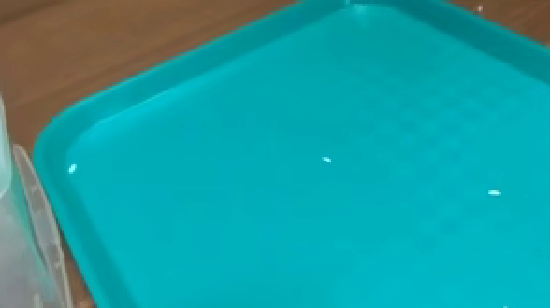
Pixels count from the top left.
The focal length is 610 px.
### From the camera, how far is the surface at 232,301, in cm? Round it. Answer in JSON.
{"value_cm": 29}

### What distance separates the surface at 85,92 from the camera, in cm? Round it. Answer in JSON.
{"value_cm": 46}

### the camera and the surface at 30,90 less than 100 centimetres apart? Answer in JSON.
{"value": true}

